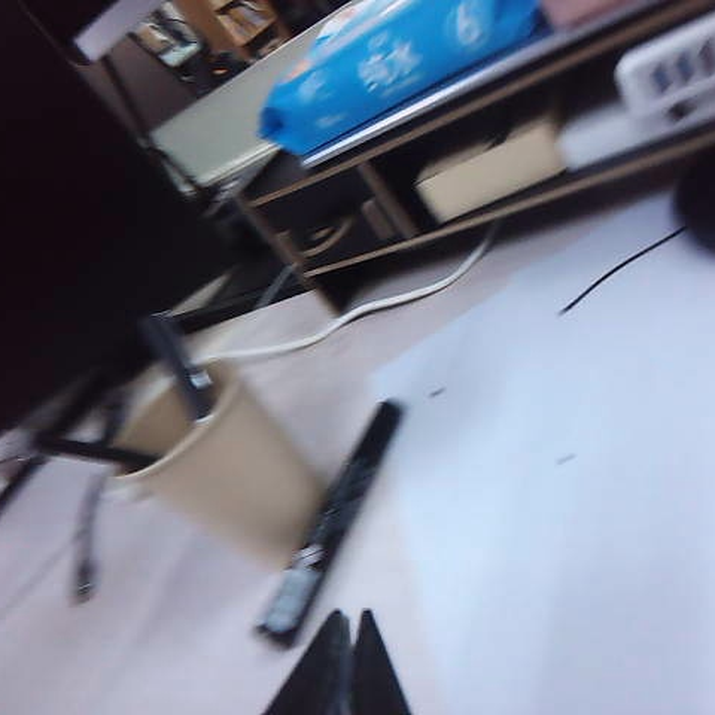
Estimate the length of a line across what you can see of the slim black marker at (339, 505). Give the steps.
True size: about 13.6 cm
Edges: (272, 640), (391, 403)
Size in the image = sqrt((391 - 272)^2 + (640 - 403)^2) = 265 px
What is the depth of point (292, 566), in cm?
31.5
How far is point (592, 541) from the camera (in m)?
0.25
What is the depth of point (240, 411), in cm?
30.5
